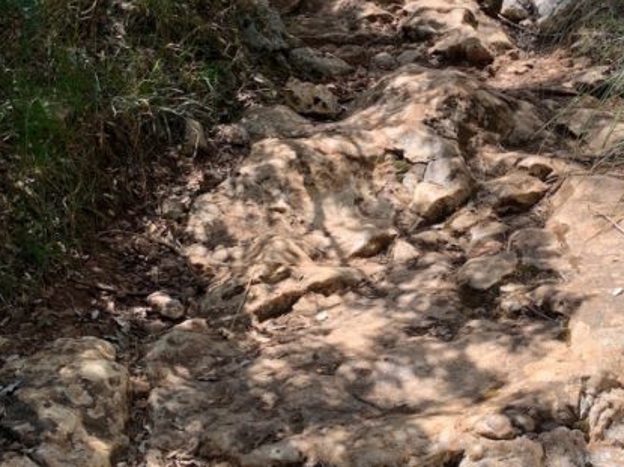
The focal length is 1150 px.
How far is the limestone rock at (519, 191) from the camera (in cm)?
365.8
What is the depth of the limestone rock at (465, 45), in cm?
455.9
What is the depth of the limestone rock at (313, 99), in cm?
430.5
